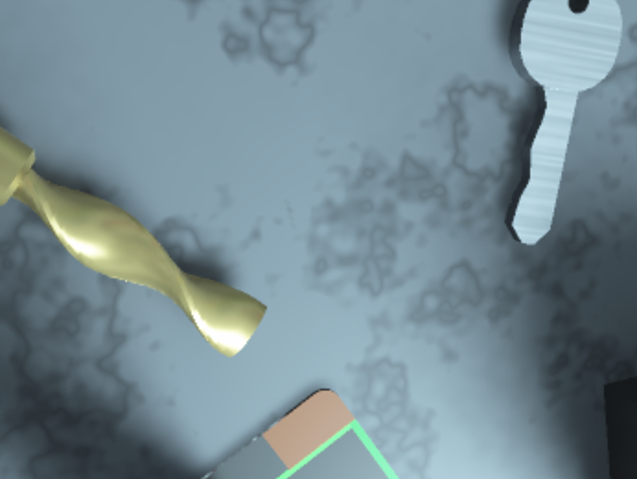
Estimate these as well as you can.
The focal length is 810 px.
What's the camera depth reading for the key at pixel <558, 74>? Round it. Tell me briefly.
Maybe 6 in.
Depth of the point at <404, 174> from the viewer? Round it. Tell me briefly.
6 in from the camera.
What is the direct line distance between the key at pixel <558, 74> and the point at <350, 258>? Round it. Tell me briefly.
About 2 in.
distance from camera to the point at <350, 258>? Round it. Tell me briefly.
Approximately 6 in.
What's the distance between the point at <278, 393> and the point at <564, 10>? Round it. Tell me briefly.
approx 3 in
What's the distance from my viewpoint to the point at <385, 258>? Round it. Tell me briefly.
The camera is 6 in from the point at <385, 258>.
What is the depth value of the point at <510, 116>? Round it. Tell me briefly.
Looks like 6 in.
